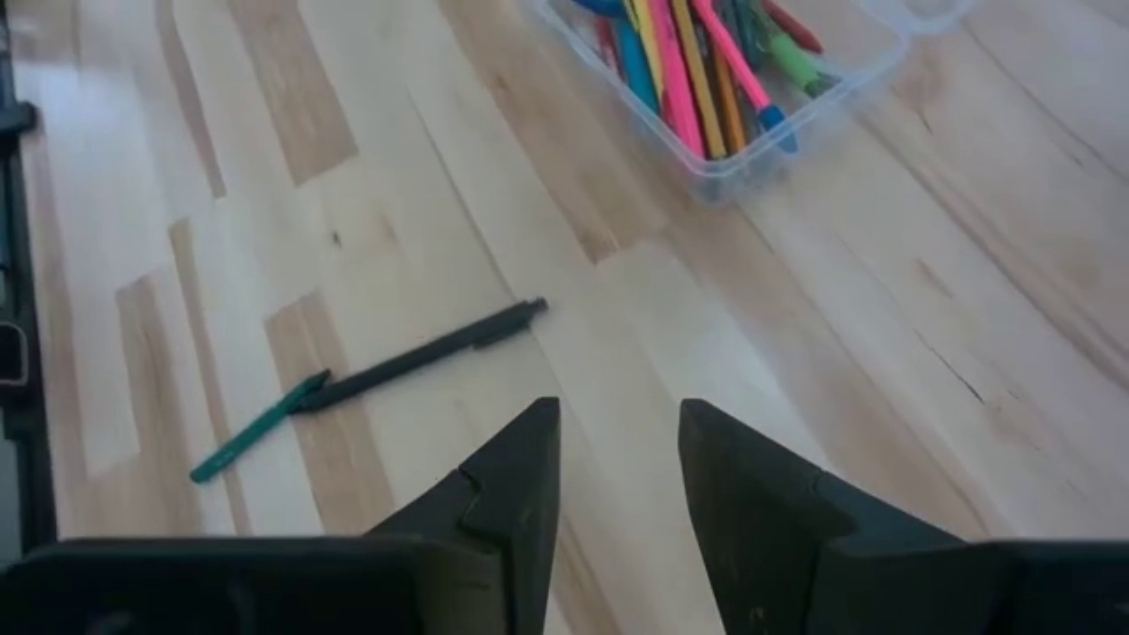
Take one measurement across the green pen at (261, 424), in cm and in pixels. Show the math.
Actual size: about 8.8 cm
Edges: (195, 480), (328, 370)
Apparent size = sqrt((328 - 195)^2 + (480 - 370)^2) = 173 px
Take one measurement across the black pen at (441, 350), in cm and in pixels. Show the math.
Actual size: about 14.3 cm
Edges: (296, 412), (548, 306)
Apparent size = sqrt((548 - 296)^2 + (412 - 306)^2) = 273 px
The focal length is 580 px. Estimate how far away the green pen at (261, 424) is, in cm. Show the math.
Depth = focal length * actual size / apparent size = 580 * 8.8 / 173 = 29.5 cm
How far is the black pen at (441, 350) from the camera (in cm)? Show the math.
Depth = focal length * actual size / apparent size = 580 * 14.3 / 273 = 30.4 cm
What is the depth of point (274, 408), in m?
0.302
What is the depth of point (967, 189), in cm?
27.2
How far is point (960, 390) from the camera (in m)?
0.243
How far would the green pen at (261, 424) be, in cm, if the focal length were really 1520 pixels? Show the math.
Depth = focal length * actual size / apparent size = 1520 * 8.8 / 173 = 77.3 cm
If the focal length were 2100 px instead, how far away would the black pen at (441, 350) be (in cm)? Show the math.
Depth = focal length * actual size / apparent size = 2100 * 14.3 / 273 = 110.0 cm
